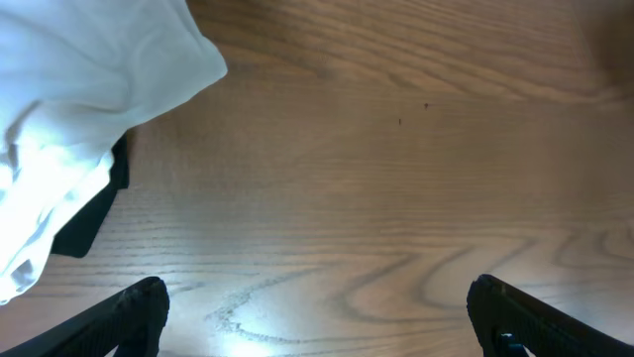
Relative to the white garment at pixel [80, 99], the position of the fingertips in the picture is lower.
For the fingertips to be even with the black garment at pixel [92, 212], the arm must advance 11 cm.
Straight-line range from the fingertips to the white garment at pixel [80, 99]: 11 cm.
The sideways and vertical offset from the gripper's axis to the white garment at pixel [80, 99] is 9 cm left and 5 cm up.
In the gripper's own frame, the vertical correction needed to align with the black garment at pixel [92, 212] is 4 cm down.
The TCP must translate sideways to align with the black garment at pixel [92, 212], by 15 cm left.
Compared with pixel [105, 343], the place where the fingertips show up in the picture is higher.
